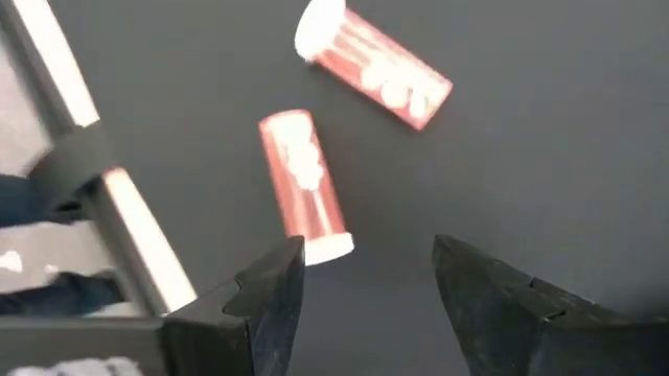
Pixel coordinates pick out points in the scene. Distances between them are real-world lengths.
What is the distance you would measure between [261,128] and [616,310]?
0.18 m

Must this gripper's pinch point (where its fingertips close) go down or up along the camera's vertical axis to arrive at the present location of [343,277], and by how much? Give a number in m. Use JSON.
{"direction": "down", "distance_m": 0.024}

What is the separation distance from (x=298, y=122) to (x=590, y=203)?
13.4cm

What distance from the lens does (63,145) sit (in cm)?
17.5

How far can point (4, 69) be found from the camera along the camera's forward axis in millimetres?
178

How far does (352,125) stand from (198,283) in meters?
0.11

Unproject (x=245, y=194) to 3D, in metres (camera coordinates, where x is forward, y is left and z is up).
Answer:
(0.168, 0.045, -0.002)

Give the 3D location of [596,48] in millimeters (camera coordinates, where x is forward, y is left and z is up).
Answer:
(147, -114, 62)

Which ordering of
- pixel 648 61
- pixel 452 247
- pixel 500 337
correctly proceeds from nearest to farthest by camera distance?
pixel 500 337
pixel 452 247
pixel 648 61

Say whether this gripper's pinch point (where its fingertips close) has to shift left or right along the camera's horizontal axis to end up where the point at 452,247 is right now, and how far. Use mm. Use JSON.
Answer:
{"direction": "right", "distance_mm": 22}

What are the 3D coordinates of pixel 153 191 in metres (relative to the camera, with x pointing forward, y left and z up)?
(0.173, 0.094, -0.001)

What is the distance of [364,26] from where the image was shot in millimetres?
147

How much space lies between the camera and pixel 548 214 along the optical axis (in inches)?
5.97

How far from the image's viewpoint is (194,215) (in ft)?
0.56

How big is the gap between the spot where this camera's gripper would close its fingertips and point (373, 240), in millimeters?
53

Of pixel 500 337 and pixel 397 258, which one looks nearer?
pixel 500 337

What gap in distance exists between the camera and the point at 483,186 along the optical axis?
0.15 m

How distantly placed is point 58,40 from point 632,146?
28.4cm

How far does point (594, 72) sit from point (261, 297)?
0.554 feet

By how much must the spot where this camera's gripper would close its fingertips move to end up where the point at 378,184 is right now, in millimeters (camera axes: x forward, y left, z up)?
(51, -10, 21)

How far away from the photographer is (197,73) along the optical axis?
0.17m

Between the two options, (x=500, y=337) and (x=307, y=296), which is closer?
(x=500, y=337)

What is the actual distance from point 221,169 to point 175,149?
0.087 feet

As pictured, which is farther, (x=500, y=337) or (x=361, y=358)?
(x=361, y=358)

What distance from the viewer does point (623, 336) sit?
4.3 cm

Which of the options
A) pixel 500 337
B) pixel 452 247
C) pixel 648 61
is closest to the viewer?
pixel 500 337

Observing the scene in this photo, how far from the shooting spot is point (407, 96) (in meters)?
0.14
